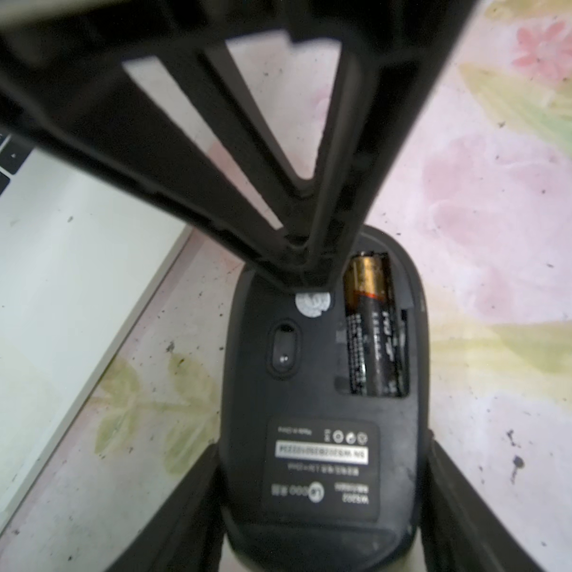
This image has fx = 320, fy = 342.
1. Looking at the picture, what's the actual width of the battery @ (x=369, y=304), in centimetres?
1.4 centimetres
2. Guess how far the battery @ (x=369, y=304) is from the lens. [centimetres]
9.4 centimetres
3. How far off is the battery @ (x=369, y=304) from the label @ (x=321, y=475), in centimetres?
4.3 centimetres
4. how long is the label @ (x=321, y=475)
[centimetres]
2.8 centimetres
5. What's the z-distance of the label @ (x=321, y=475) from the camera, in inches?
3.1 inches
